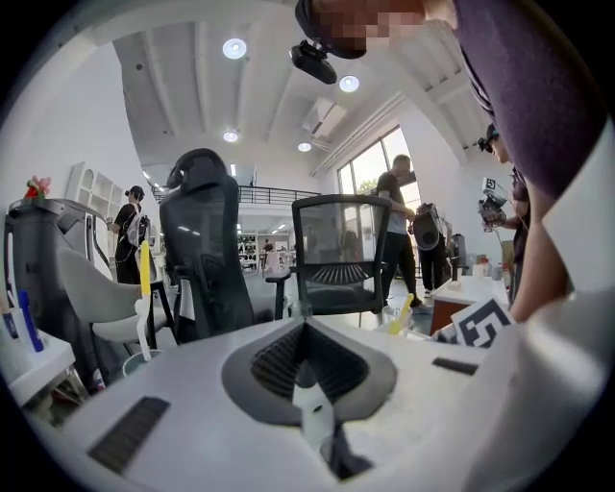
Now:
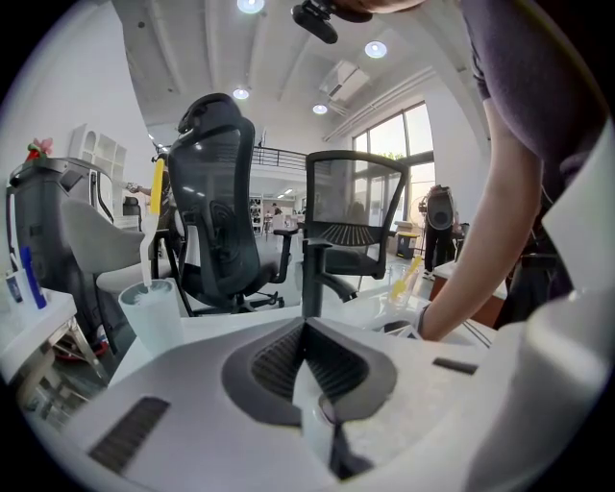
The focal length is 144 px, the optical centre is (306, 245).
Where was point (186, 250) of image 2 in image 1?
[180, 303]
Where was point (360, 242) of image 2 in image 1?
[354, 279]
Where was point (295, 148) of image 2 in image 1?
[285, 185]
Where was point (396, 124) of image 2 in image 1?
[376, 151]
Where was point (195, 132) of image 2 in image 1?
[183, 188]
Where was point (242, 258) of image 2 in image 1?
[236, 310]
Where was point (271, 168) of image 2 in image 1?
[263, 206]
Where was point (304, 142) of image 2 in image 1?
[292, 178]
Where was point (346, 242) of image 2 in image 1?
[339, 281]
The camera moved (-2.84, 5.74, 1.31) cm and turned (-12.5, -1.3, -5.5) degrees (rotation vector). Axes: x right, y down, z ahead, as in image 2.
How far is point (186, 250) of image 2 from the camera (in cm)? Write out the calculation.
In image 1: (180, 303)
Lens distortion: too large to triangulate
Estimated depth ~ 48.5 cm
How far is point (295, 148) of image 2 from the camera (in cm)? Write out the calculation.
In image 1: (285, 185)
Lens distortion: too large to triangulate
Estimated depth ~ 507.3 cm
